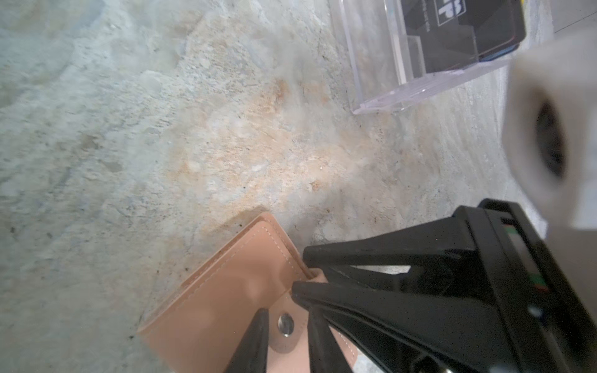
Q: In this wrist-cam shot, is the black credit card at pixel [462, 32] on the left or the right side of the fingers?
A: right
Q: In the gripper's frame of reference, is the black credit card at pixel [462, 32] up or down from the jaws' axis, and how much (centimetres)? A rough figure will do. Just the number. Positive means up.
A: 12
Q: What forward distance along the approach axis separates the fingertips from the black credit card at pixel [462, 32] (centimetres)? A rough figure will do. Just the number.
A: 10
